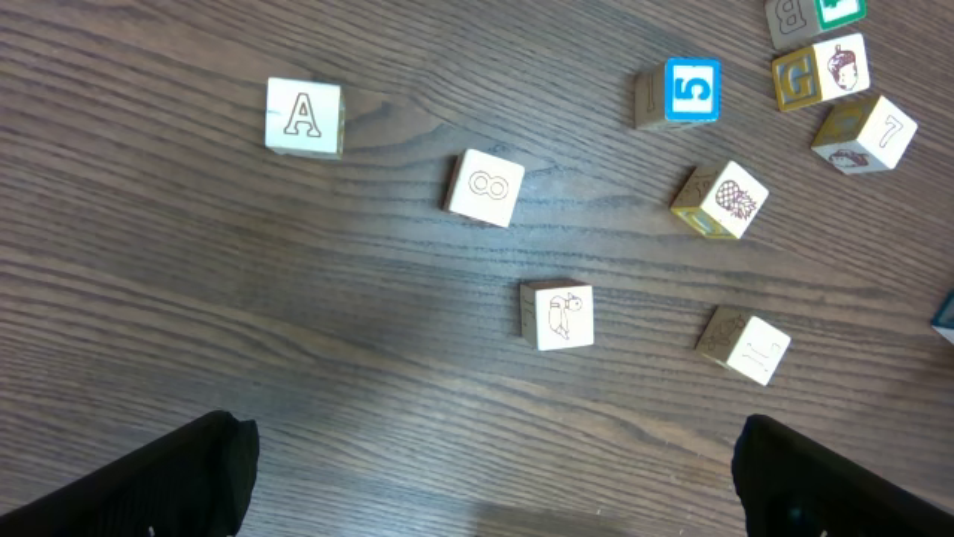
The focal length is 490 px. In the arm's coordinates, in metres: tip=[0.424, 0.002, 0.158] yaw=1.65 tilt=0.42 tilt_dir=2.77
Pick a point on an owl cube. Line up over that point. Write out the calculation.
Owl cube: pixel (720, 200)
Spot straight below the gripper: (416, 309)
Offset right in the image: about 0.154 m
Offset up in the image: about 0.060 m
Image right, in the arm's axes = (cos(yaw), sin(yaw)) = (cos(1.65), sin(1.65)) = (-0.079, 0.997)
Image up, in the arm's axes = (-sin(yaw), cos(yaw)) = (-0.997, -0.079)
Move = offset right * image right + offset up * image up = 0.154 * (-0.079, 0.997) + 0.060 * (-0.997, -0.079) = (-0.072, 0.149) m
Target = tip + move = (0.424, 0.002) + (-0.072, 0.149) = (0.352, 0.151) m
Distance to move = sqrt((-0.072)^2 + 0.149^2) = 0.165 m
Lined up already (within 0.02 m)? 0.165 >= 0.02, so no
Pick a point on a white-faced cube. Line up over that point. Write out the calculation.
White-faced cube: pixel (306, 103)
Spot straight below the gripper: (416, 309)
Offset right in the image: about -0.050 m
Offset up in the image: about 0.096 m
Image right, in the arm's axes = (cos(yaw), sin(yaw)) = (cos(1.65), sin(1.65)) = (-0.079, 0.997)
Image up, in the arm's axes = (-sin(yaw), cos(yaw)) = (-0.997, -0.079)
Move = offset right * image right + offset up * image up = -0.050 * (-0.079, 0.997) + 0.096 * (-0.997, -0.079) = (-0.092, -0.057) m
Target = tip + move = (0.424, 0.002) + (-0.092, -0.057) = (0.332, -0.055) m
Distance to move = sqrt((-0.092)^2 + (-0.057)^2) = 0.108 m
Lined up already (within 0.02 m)? 0.108 >= 0.02, so no
